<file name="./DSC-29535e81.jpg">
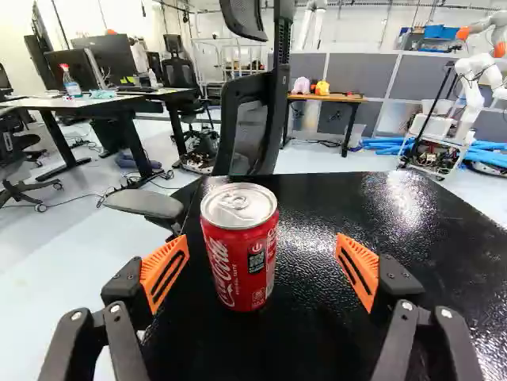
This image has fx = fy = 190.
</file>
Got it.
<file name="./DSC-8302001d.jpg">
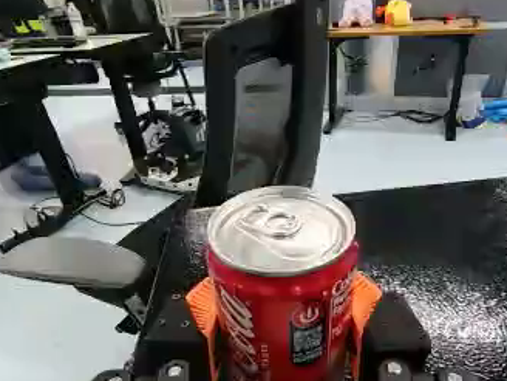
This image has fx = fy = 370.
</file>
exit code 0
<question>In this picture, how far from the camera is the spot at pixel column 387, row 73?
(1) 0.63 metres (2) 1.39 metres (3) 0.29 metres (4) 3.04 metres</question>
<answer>4</answer>
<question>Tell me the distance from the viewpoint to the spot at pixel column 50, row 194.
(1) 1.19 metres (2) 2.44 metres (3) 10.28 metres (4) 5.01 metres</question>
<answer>2</answer>
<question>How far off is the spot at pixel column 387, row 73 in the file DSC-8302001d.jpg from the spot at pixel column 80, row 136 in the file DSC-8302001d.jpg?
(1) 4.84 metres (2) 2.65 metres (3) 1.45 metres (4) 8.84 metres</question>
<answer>2</answer>
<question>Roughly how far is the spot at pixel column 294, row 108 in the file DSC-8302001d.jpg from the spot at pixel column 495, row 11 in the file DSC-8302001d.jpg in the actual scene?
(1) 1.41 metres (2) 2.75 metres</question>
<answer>2</answer>
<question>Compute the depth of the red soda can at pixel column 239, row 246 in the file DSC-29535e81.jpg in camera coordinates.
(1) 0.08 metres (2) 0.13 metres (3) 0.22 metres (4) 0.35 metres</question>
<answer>2</answer>
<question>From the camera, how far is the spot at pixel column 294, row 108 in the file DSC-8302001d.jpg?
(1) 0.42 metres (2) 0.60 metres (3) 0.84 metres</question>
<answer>2</answer>
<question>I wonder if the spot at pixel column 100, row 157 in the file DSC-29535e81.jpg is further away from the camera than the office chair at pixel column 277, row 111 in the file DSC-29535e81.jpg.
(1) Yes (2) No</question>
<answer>1</answer>
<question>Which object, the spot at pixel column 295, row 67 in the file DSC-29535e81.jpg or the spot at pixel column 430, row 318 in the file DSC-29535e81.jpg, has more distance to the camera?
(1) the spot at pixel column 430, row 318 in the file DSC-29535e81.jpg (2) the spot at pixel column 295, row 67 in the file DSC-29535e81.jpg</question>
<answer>2</answer>
